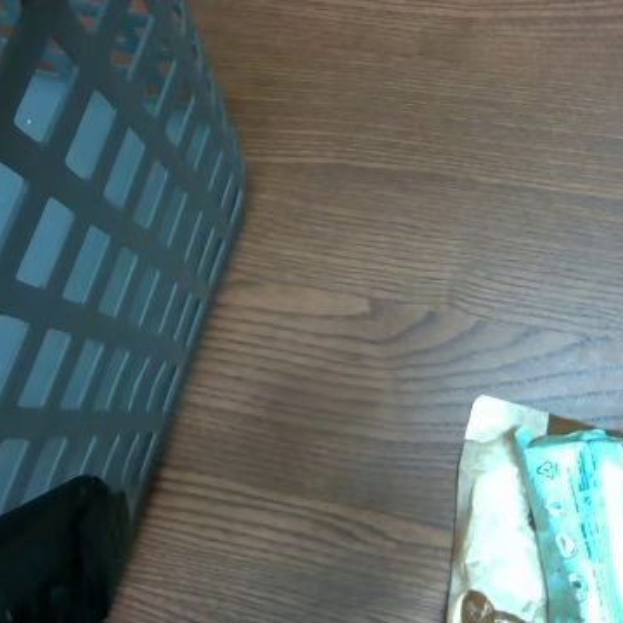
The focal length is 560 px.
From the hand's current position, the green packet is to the right.
